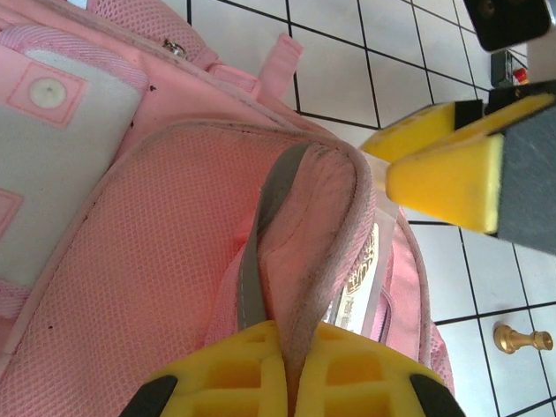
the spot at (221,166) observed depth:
21.0 cm
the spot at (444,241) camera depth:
37.2 cm
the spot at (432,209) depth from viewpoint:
12.7 cm
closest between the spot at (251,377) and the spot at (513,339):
the spot at (251,377)
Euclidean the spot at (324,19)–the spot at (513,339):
39.1 cm
